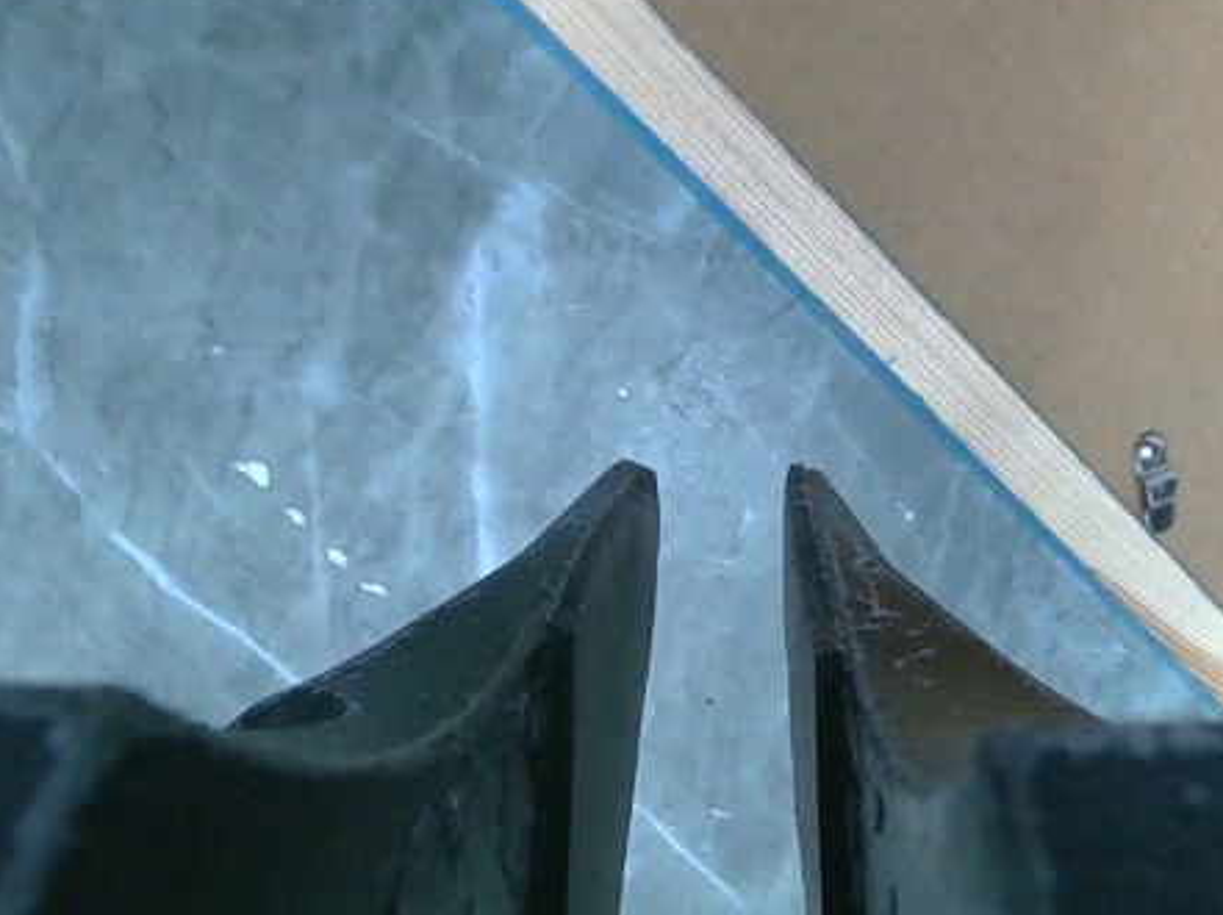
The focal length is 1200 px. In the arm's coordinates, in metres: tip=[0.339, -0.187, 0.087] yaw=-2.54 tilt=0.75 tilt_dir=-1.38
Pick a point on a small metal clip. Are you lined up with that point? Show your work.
Small metal clip: pixel (1155, 475)
Spot straight below the gripper: (587, 357)
Offset right in the picture: about 0.119 m
Offset up in the picture: about -0.031 m
Picture right, in the arm's axes = (cos(yaw), sin(yaw)) = (cos(-2.54), sin(-2.54)) = (-0.824, -0.566)
Picture up, in the arm's axes = (-sin(yaw), cos(yaw)) = (0.566, -0.824)
Move = offset right * picture right + offset up * picture up = 0.119 * (-0.824, -0.566) + (-0.031) * (0.566, -0.824) = (-0.116, -0.042) m
New position = tip + move = (0.339, -0.187) + (-0.116, -0.042) = (0.223, -0.229) m
Length of the move = sqrt((-0.116)^2 + (-0.042)^2) = 0.123 m
Lined up (within 0.02 m)? 0.123 >= 0.02, so no
